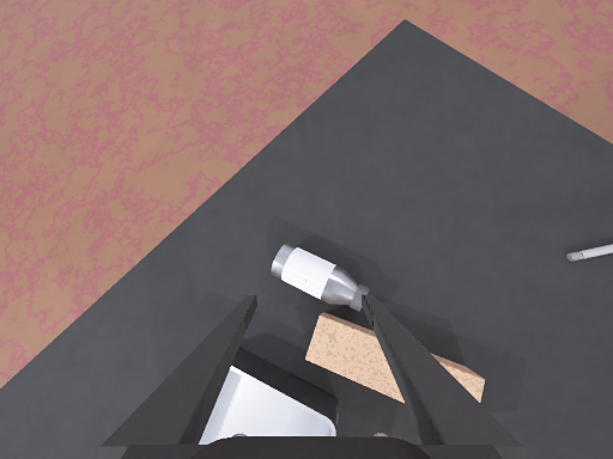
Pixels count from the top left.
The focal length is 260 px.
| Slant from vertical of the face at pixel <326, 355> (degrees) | 90 |
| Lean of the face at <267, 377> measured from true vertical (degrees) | 1 |
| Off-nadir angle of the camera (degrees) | 17 |
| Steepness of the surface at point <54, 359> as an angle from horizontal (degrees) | 0 |
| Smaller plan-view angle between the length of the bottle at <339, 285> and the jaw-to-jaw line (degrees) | 26 |
